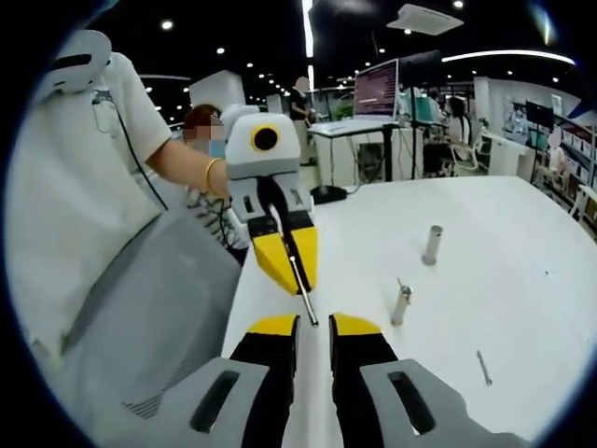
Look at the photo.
Prompt: Give the depth of the spot at pixel (235, 220) relative to the camera.
(A) 0.302 metres
(B) 0.578 metres
(C) 0.157 metres
(D) 1.107 metres
Response: (C) 0.157 metres

Prompt: Who is nearer to the camera, the spot at pixel (309, 160) or the spot at pixel (314, 299)?
(A) the spot at pixel (309, 160)
(B) the spot at pixel (314, 299)
Response: (B) the spot at pixel (314, 299)

Prompt: Distance of the spot at pixel (200, 171) from the lens?
(A) 0.515 metres
(B) 0.948 metres
(C) 0.279 metres
(D) 1.746 metres
Response: (C) 0.279 metres

Prompt: What is the distance between the camera and the spot at pixel (445, 253)?
(A) 0.287 metres
(B) 0.535 metres
Response: (A) 0.287 metres

Prompt: How far back from the lens is the spot at pixel (459, 325)?
(A) 0.262 metres
(B) 0.175 metres
Response: (B) 0.175 metres

